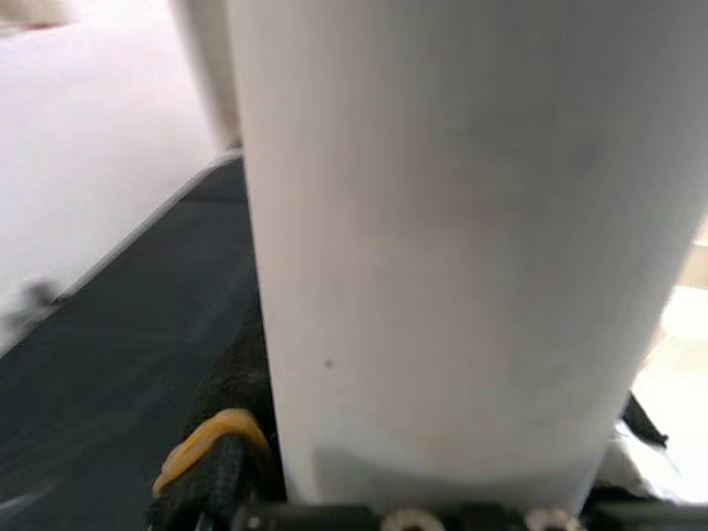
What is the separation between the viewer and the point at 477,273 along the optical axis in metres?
0.049

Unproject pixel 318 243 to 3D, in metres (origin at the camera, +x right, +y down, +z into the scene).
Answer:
(-0.004, -0.002, 0.053)

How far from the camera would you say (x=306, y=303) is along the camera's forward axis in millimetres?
58

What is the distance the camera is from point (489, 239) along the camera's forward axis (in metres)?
0.048

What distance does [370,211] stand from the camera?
0.049 m

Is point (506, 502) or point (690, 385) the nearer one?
point (506, 502)

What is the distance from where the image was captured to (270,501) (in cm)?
7.0

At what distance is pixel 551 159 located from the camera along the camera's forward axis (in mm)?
44

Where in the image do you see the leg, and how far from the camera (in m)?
[444,243], 0.048 m

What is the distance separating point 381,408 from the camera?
0.199ft

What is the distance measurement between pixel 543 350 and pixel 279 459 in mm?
44

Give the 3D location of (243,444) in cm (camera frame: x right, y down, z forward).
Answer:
(-1.7, 2.8, 6.8)

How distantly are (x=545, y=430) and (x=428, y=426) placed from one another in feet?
0.054

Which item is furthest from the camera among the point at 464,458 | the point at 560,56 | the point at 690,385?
the point at 690,385

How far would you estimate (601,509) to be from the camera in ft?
0.193

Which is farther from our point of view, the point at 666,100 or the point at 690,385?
the point at 690,385
